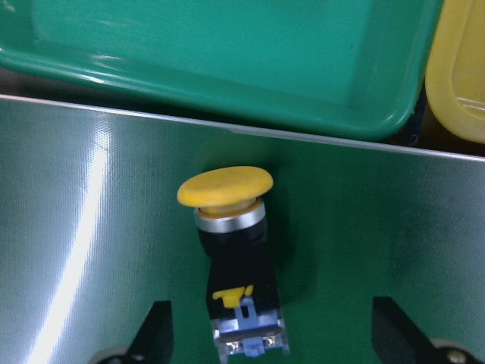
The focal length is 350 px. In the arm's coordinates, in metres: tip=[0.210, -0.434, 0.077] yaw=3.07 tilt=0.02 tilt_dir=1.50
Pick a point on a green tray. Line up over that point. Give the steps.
Green tray: pixel (334, 68)
Going straight down, the gripper lands at: (270, 309)
Offset right in the picture ≈ 0.047 m
Offset up in the picture ≈ 0.118 m
Picture right, in the arm's axes = (cos(yaw), sin(yaw)) = (cos(3.07), sin(3.07)) = (-0.997, 0.072)
Picture up, in the arm's axes = (-sin(yaw), cos(yaw)) = (-0.072, -0.997)
Move = offset right * picture right + offset up * picture up = 0.047 * (-0.997, 0.072) + 0.118 * (-0.072, -0.997) = (-0.055, -0.114) m
New position = tip + move = (0.210, -0.434) + (-0.055, -0.114) = (0.155, -0.548) m
Distance to move = sqrt((-0.055)^2 + (-0.114)^2) = 0.127 m
Lined up to begin with (within 0.02 m)? 0.127 >= 0.02, so no
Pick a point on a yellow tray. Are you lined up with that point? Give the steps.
Yellow tray: pixel (455, 98)
Going straight down, the gripper lands at: (270, 309)
Offset right in the picture ≈ 0.106 m
Offset up in the picture ≈ 0.095 m
Picture right, in the arm's axes = (cos(yaw), sin(yaw)) = (cos(3.07), sin(3.07)) = (-0.997, 0.072)
Picture up, in the arm's axes = (-sin(yaw), cos(yaw)) = (-0.072, -0.997)
Move = offset right * picture right + offset up * picture up = 0.106 * (-0.997, 0.072) + 0.095 * (-0.072, -0.997) = (-0.113, -0.087) m
New position = tip + move = (0.210, -0.434) + (-0.113, -0.087) = (0.097, -0.521) m
Distance to move = sqrt((-0.113)^2 + (-0.087)^2) = 0.143 m
Lined up (within 0.02 m)? 0.143 >= 0.02, so no
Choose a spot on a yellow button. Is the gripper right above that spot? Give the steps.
Yellow button: pixel (228, 189)
Going straight down, the gripper lands at: (270, 309)
Offset right in the picture ≈ -0.016 m
Offset up in the picture ≈ 0.057 m
Picture right, in the arm's axes = (cos(yaw), sin(yaw)) = (cos(3.07), sin(3.07)) = (-0.997, 0.072)
Picture up, in the arm's axes = (-sin(yaw), cos(yaw)) = (-0.072, -0.997)
Move = offset right * picture right + offset up * picture up = -0.016 * (-0.997, 0.072) + 0.057 * (-0.072, -0.997) = (0.012, -0.058) m
New position = tip + move = (0.210, -0.434) + (0.012, -0.058) = (0.222, -0.492) m
Distance to move = sqrt(0.012^2 + (-0.058)^2) = 0.059 m
Lined up (within 0.02 m)? 0.059 >= 0.02, so no
